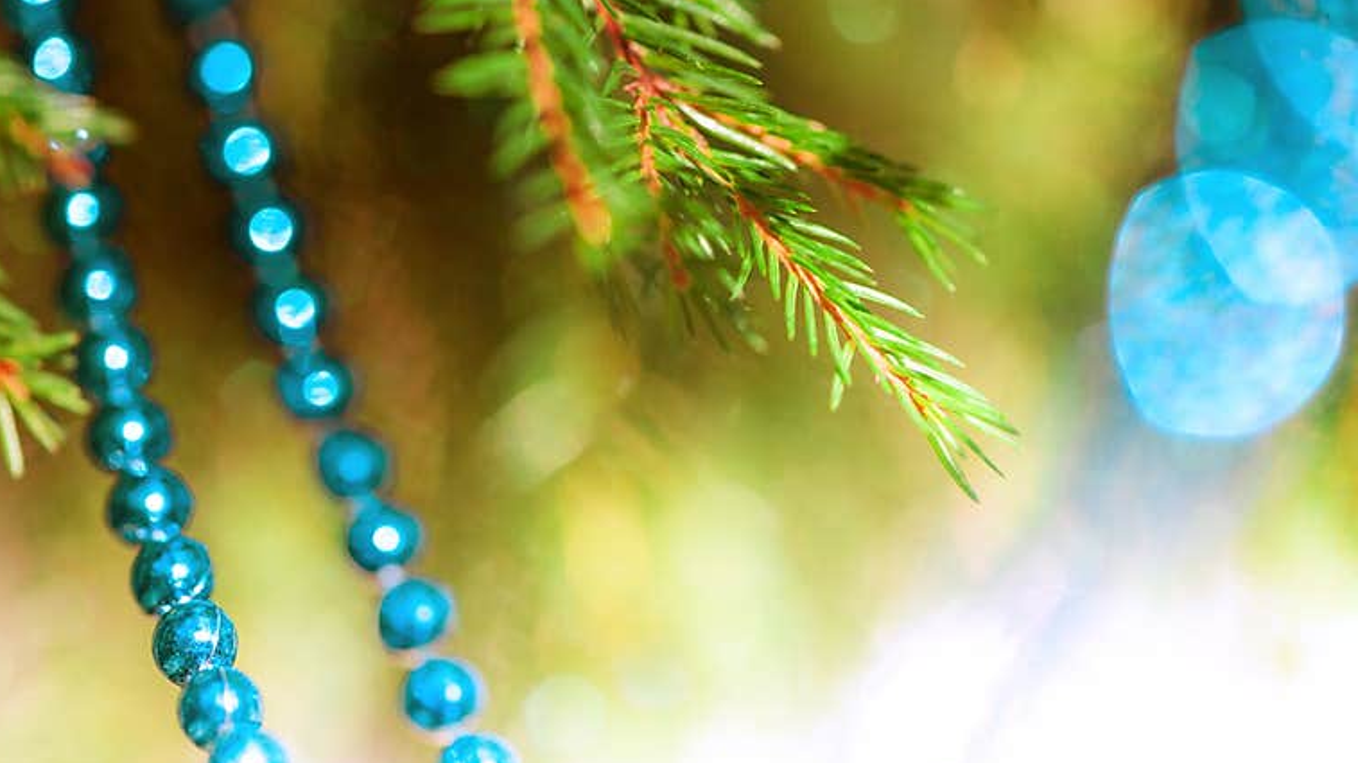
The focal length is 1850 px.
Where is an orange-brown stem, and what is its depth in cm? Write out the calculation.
Position in the image: (833, 309)
Edges: (734, 194), (928, 417)
Apparent span = sqrt((928 - 734)^2 + (417 - 194)^2) = 296 px
True span: about 3.2 cm
Depth = focal length * true span / apparent span = 1850 * 3.2 / 296 = 20.0 cm
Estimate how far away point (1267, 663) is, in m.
0.284
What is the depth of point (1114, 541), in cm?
28.7
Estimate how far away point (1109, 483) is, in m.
0.286
